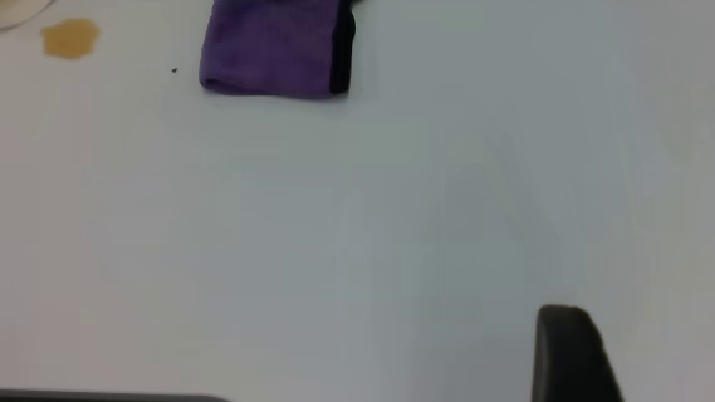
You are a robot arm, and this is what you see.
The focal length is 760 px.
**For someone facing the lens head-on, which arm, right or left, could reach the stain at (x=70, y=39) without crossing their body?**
Right.

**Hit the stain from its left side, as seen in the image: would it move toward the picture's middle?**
Yes.

